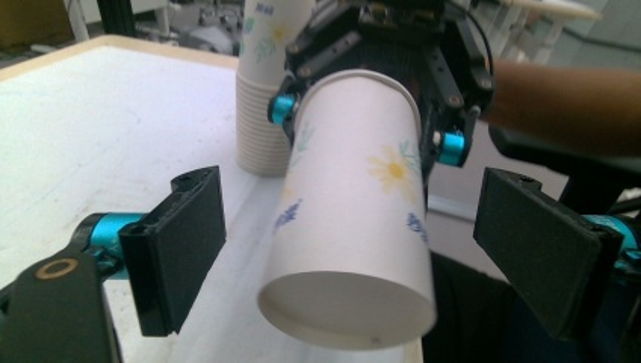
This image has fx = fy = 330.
the surface at (575, 145) behind the surface at (283, 292) (depth) (cm): 23.6
farther from camera (the surface at (32, 85) vs the surface at (294, 64)): surface at (32, 85)
deeper of the surface at (159, 61) and the surface at (115, 117): surface at (159, 61)
the surface at (161, 171) observed depth (cm): 31.7
measured distance the surface at (115, 117) to the surface at (283, 292) (cm): 38.5
